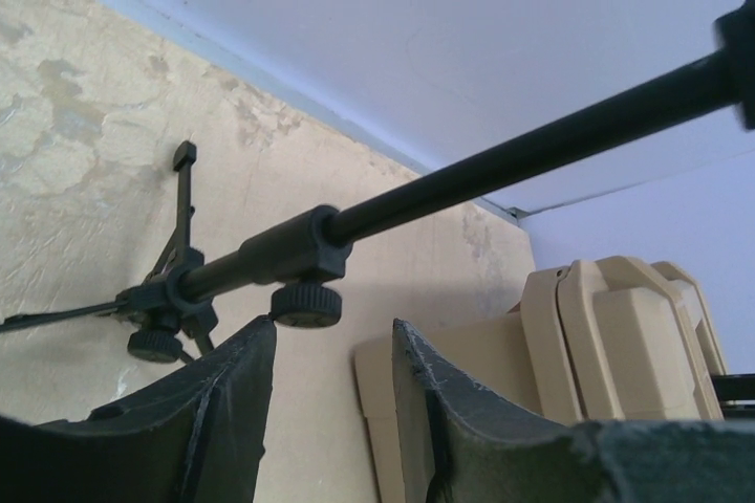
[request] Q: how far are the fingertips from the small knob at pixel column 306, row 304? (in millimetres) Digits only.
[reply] 20
